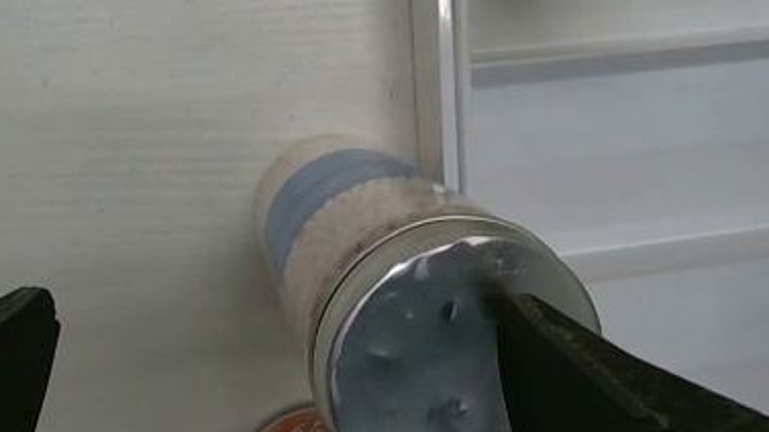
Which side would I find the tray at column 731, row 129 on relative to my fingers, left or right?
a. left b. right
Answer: b
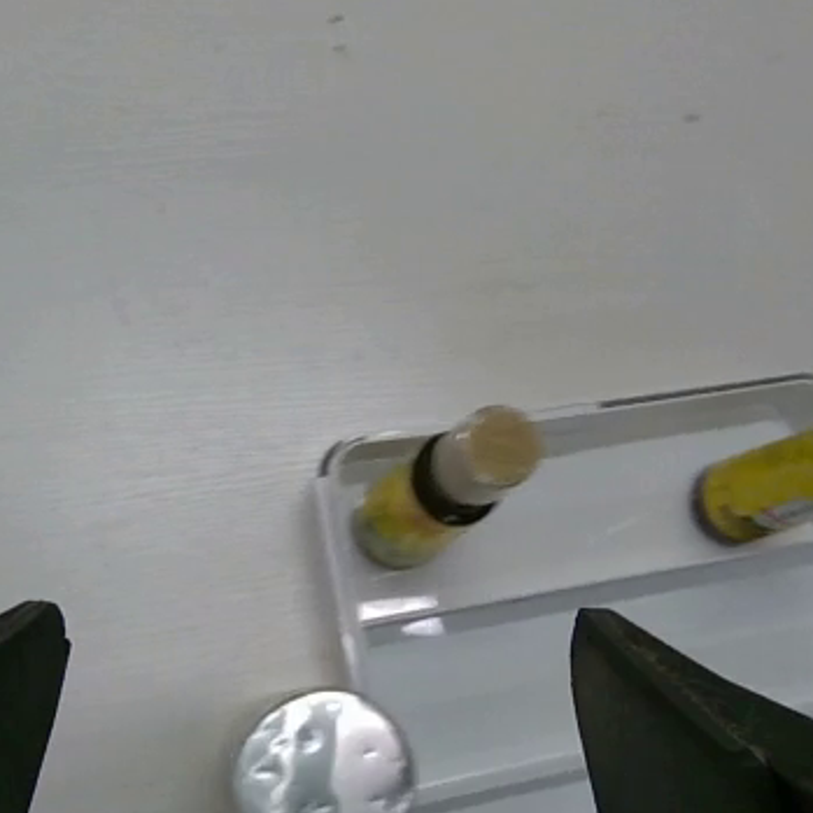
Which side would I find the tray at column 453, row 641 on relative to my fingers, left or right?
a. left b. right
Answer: b
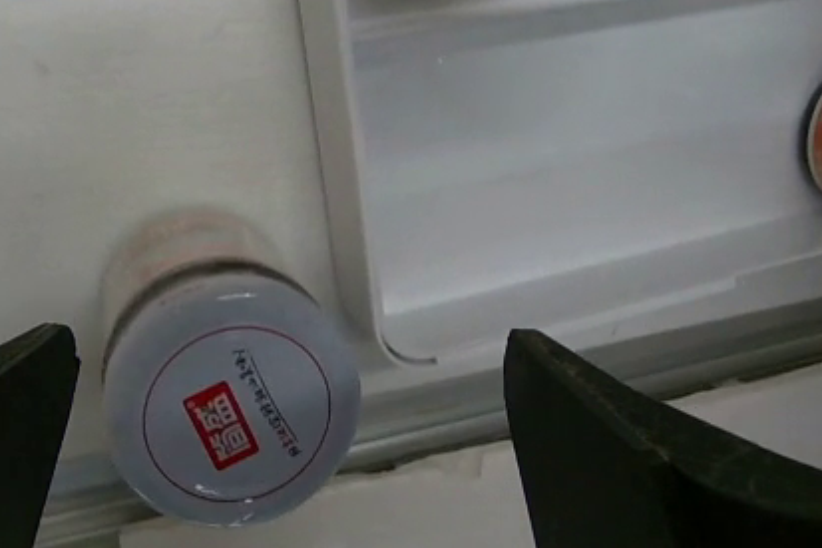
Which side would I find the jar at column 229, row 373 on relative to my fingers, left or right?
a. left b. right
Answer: a
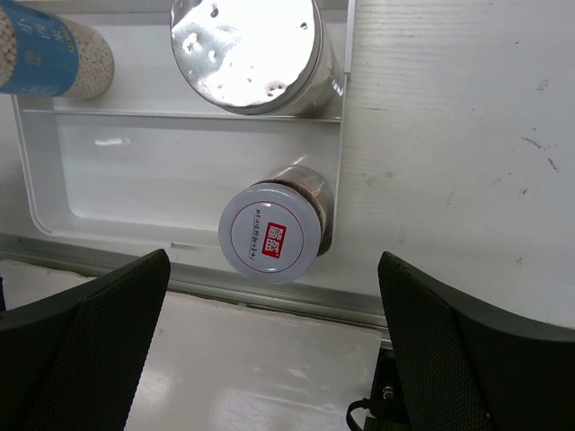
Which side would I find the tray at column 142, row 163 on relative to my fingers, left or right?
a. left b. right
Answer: a
